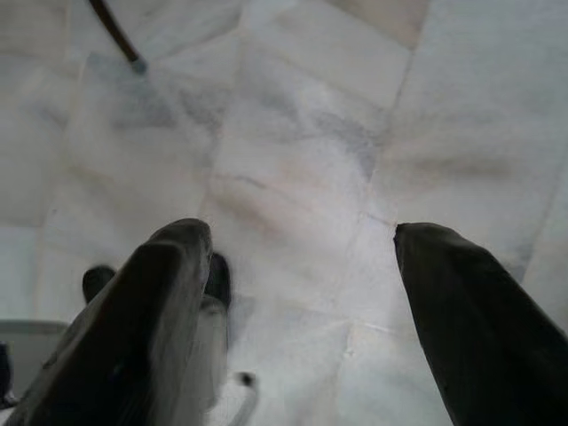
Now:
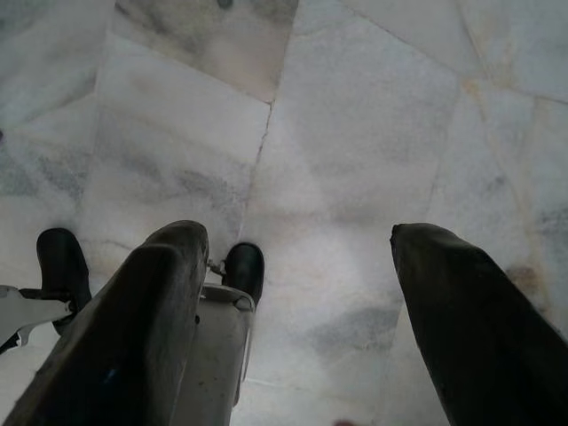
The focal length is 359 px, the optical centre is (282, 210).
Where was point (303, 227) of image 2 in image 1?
[436, 176]
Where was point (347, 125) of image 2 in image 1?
[487, 75]
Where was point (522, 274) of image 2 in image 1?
out of view
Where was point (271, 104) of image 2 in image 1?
[412, 50]
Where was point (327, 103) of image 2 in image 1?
[468, 52]
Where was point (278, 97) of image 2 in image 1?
[419, 43]
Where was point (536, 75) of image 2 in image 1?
out of view
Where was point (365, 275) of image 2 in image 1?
[494, 228]
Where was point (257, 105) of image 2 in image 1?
[398, 50]
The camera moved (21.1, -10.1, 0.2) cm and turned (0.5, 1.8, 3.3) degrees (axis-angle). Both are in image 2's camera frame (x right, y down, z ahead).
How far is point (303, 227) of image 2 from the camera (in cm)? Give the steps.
In image 1: (436, 176)
Lens distortion: small
With the camera's turn undone = (436, 176) rotated by (-0.5, -1.8, -3.3) degrees = (421, 171)
Parallax in x = 421 − 303 = 118 px
Pixels from centre = 421 − 282 = 139 px
Depth = (focal length × move right − pixels from centre × move ahead) ÷ parallax = (359 × 21.1 − 139 × 0.2) ÷ 118 = (7574.9 − 27.8) ÷ 118 = 7547.1 ÷ 118 = 64.0 cm
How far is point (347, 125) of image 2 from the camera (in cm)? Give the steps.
In image 1: (487, 75)
Lens distortion: small
With the camera's turn undone = (487, 75) rotated by (-0.5, -1.8, -3.3) degrees = (464, 70)
Parallax in x = 464 − 347 = 117 px
Pixels from centre = 464 − 282 = 182 px
Depth = (focal length × move right − pixels from centre × move ahead) ÷ parallax = (359 × 21.1 − 182 × 0.2) ÷ 117 = (7574.9 − 36.4) ÷ 117 = 7538.5 ÷ 117 = 64.4 cm
